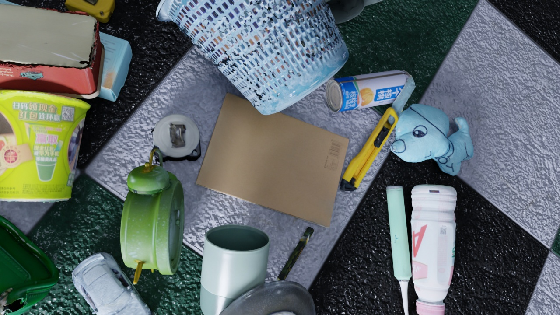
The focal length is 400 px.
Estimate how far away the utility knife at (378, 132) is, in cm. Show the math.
Opposite edges: (412, 77), (343, 190)
Actual size parallel to the image plane ~ 20.9 cm
Apparent size = sqrt((412 - 343)**2 + (190 - 77)**2) = 132 px
Distance from the camera = focal length * actual size / apparent size = 400 * 20.9 / 132 = 63.3 cm
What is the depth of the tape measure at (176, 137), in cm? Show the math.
Opposite edges: (152, 137), (200, 137)
Actual size parallel to the image plane ~ 6.6 cm
Apparent size = 200 - 152 = 48 px
Distance from the camera = focal length * actual size / apparent size = 400 * 6.6 / 48 = 55.0 cm
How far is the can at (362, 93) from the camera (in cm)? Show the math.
Opposite edges: (325, 95), (405, 84)
Actual size parallel to the image plane ~ 13.1 cm
Apparent size = sqrt((405 - 325)**2 + (95 - 84)**2) = 81 px
Distance from the camera = focal length * actual size / apparent size = 400 * 13.1 / 81 = 64.7 cm
